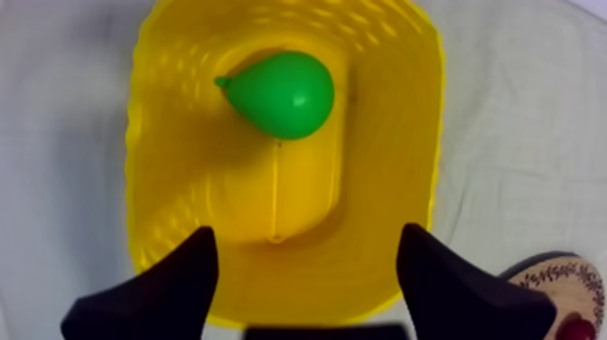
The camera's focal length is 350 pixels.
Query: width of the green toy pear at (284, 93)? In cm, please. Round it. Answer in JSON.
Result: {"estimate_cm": 7}
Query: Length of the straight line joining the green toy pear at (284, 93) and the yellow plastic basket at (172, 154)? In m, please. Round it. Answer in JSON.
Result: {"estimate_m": 0.09}
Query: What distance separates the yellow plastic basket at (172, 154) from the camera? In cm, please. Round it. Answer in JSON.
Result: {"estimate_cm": 23}
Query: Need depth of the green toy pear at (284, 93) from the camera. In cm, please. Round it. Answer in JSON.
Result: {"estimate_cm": 23}
